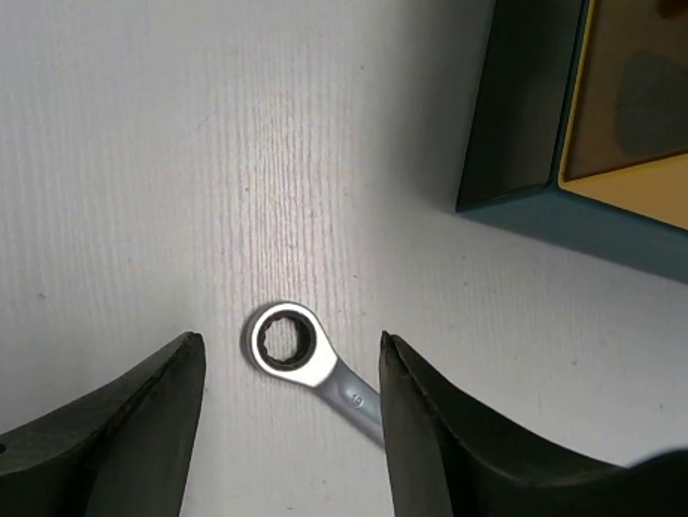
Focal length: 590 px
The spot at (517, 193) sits 10in from the camera.
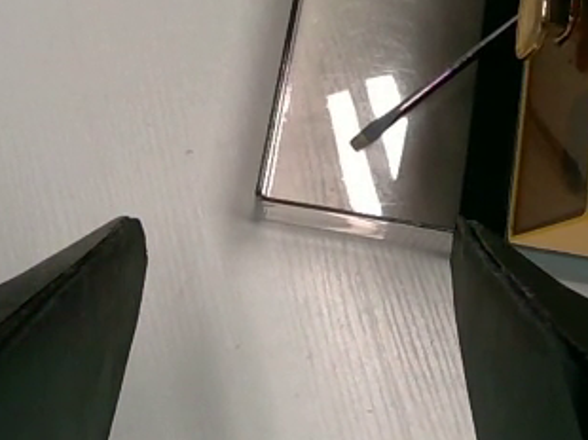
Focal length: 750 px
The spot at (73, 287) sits 4in from the camera.
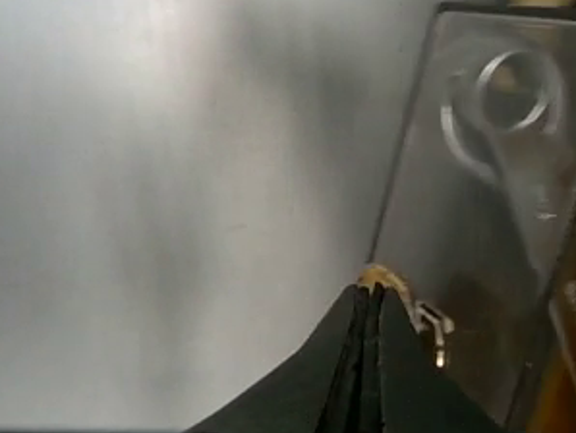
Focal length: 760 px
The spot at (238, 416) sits 3in from the camera.
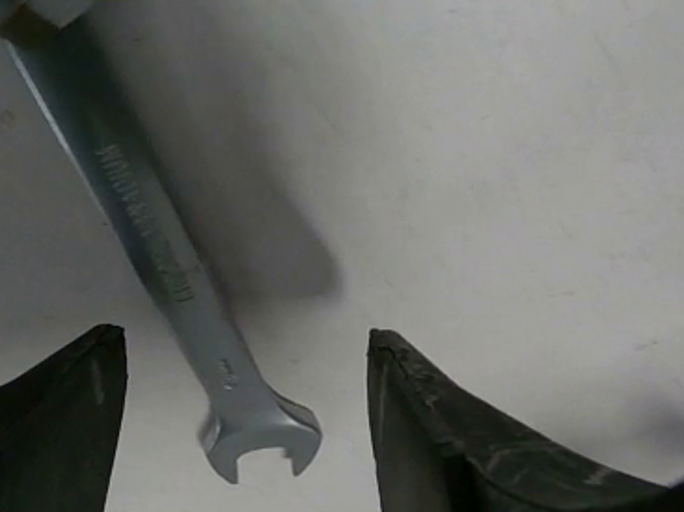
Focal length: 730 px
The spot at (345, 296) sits 6in from the camera.
